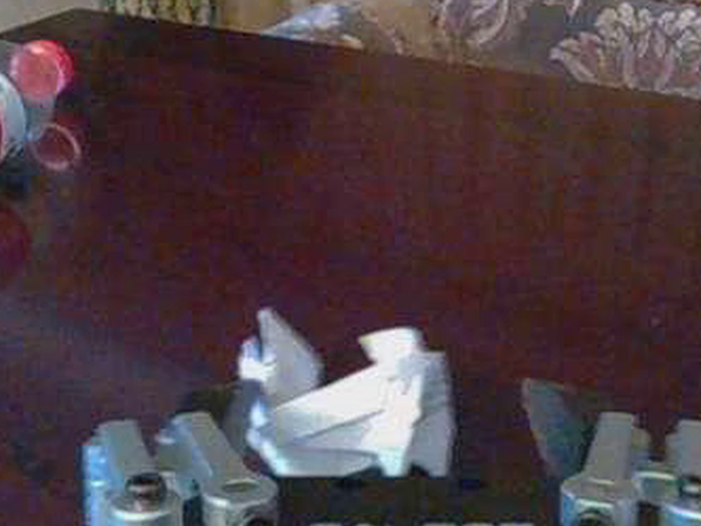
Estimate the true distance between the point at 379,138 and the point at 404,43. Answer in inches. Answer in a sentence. A straight line from the point at 379,138 to the point at 404,43 would be 40.6 in long.
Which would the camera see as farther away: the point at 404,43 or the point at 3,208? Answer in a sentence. When the point at 404,43 and the point at 3,208 are compared by camera distance, the farther is the point at 404,43.
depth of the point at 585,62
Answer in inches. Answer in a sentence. In camera coordinates, the point at 585,62 has a depth of 53.5 in.
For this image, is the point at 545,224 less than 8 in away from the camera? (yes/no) no
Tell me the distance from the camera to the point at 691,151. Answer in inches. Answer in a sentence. Along the camera's viewing axis, the point at 691,151 is 16.0 in out.
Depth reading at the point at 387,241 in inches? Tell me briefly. The point at 387,241 is at a depth of 14.1 in.
